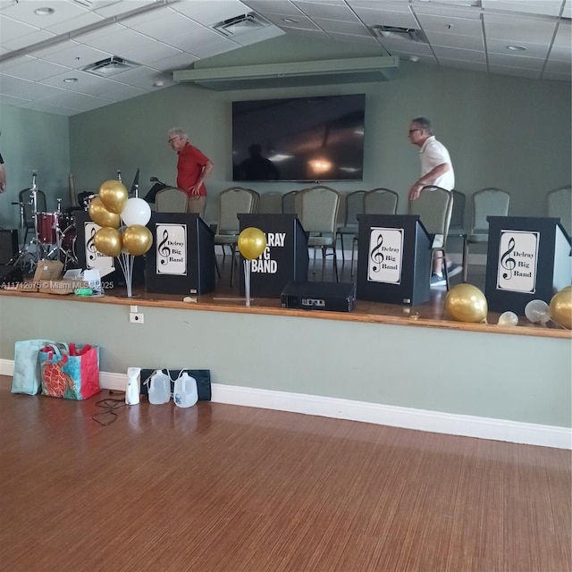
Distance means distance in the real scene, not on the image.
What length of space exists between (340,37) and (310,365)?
495 centimetres

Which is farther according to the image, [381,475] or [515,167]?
[515,167]

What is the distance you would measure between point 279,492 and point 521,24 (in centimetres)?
418

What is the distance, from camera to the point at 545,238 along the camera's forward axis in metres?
3.35

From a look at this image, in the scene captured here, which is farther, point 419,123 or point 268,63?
point 268,63

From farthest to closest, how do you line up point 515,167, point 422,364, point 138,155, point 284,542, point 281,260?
1. point 138,155
2. point 515,167
3. point 281,260
4. point 422,364
5. point 284,542

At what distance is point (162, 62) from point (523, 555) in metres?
6.98

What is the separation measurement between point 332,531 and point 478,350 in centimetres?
134

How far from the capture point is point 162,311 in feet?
12.2

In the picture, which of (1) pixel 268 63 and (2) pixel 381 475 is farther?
(1) pixel 268 63

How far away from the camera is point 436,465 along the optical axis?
9.23 ft

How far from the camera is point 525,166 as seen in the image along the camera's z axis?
689 centimetres

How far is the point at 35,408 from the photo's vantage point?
11.6 ft

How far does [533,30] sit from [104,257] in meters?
3.91

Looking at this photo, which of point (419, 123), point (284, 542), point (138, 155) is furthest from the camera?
point (138, 155)

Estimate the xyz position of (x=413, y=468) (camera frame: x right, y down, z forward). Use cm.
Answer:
(60, 87, 277)

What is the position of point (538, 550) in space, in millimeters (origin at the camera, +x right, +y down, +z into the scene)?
(926, 969, 2137)

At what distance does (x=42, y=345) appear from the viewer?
12.8ft

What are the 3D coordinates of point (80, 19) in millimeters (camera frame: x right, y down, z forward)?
(-1996, -2596, 5668)

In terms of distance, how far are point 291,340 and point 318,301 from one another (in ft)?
0.92

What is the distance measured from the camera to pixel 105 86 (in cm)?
791

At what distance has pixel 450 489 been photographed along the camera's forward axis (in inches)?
102

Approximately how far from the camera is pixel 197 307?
3.61 m
